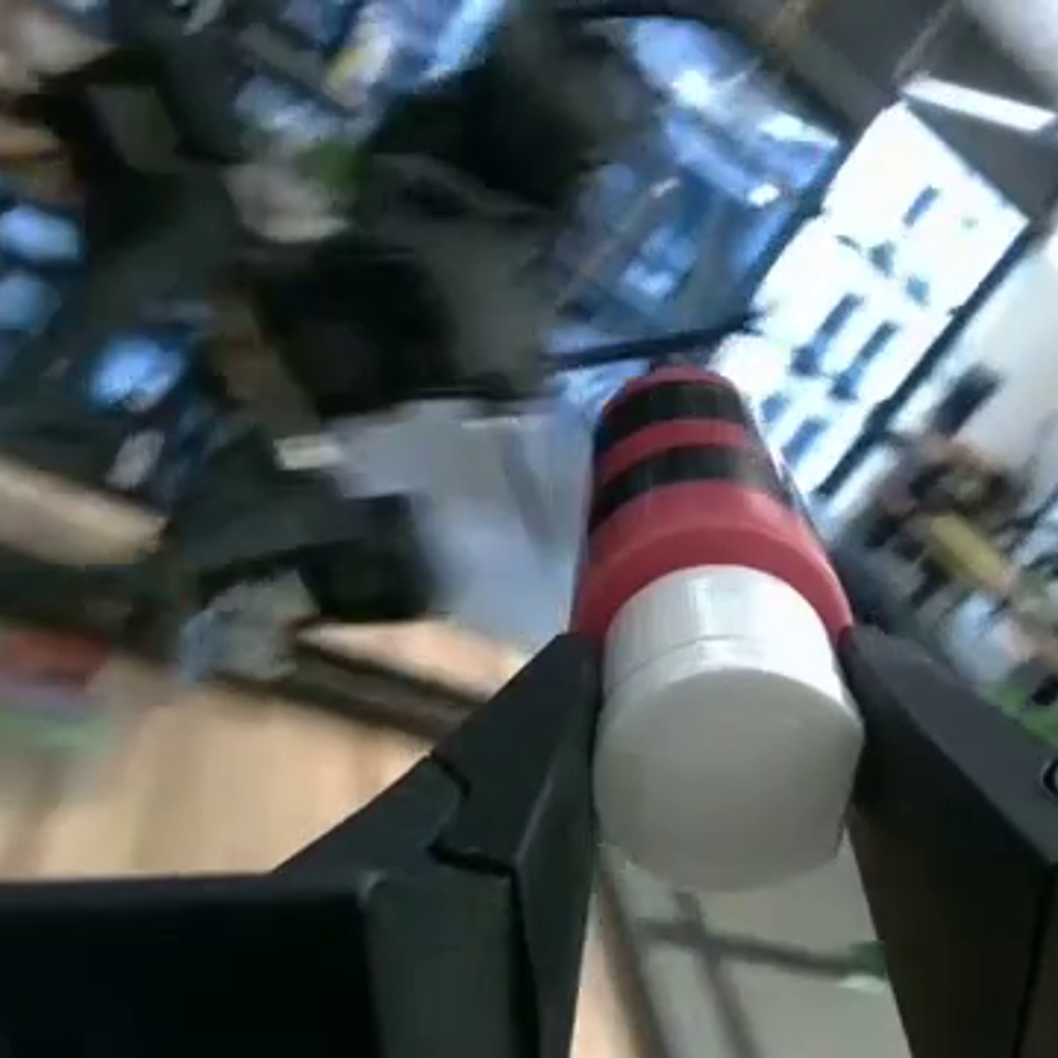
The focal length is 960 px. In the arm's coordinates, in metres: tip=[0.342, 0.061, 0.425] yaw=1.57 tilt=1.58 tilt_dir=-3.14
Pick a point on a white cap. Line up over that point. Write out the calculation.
White cap: at (692, 603)
Going straight down, the gripper lands at: (737, 685)
Gap right in the picture ≈ -0.013 m
Gap up in the picture ≈ -0.009 m, ignoring height (the point only appears above the landing spot because of the viewpoint)
Picture right, in the arm's axes = (cos(yaw), sin(yaw)) = (cos(1.57), sin(1.57)) = (0.001, 1.000)
Picture up, in the arm's axes = (-sin(yaw), cos(yaw)) = (-1.000, 0.001)
Move = gap right × picture right + gap up × picture up = -0.013 × (0.001, 1.000) + (-0.009) × (-1.000, 0.001) = (0.009, -0.013) m
Target = tip + move = (0.342, 0.061) + (0.009, -0.013) = (0.351, 0.048) m
Length of the move = √(0.009² + (-0.013)²) = 0.016 m
Lined up before the move (within 0.02 m)? 0.016 < 0.02, so yes
